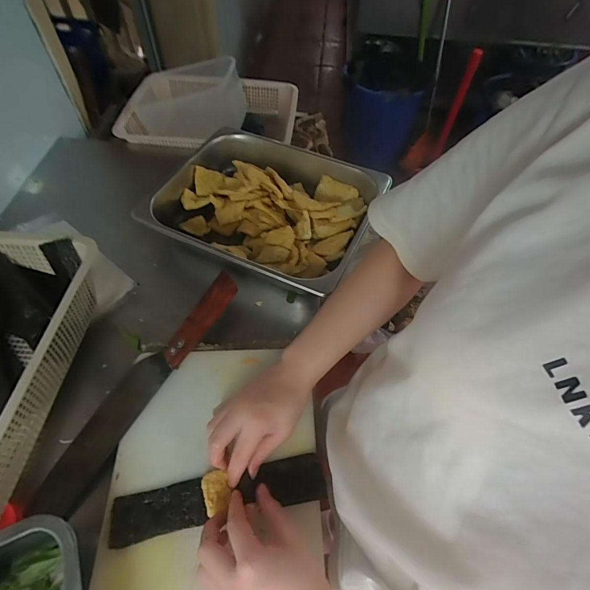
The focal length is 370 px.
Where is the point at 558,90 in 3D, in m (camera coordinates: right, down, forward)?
(0.141, -0.110, 0.196)

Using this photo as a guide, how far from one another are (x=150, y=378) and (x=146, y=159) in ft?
1.587

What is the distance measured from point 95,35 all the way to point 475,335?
8.249 feet

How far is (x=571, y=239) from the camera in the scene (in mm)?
174

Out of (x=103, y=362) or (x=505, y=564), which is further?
(x=103, y=362)

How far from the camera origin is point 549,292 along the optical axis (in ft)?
0.567

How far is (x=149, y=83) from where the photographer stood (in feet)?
2.577

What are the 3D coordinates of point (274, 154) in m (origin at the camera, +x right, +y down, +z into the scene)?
(-0.036, -0.248, 0.648)

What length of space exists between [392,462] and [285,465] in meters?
0.164

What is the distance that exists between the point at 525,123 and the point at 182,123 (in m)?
0.722

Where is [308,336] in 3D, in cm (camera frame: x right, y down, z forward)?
(1.6, 4.7, 41.2)

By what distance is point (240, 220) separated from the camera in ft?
1.925

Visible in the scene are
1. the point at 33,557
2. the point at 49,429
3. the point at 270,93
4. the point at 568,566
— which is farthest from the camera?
the point at 270,93

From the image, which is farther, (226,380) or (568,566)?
(226,380)

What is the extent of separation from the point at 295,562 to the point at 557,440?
0.235 meters

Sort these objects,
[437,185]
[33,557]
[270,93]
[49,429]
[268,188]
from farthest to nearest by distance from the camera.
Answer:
[270,93], [268,188], [49,429], [33,557], [437,185]

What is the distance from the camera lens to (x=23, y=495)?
1.254ft

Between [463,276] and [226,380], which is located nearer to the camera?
[463,276]

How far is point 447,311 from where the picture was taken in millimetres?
210

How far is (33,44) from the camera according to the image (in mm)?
622

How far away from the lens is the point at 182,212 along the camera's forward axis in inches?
23.55

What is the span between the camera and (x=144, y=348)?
476mm

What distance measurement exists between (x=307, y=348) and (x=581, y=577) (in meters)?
0.283
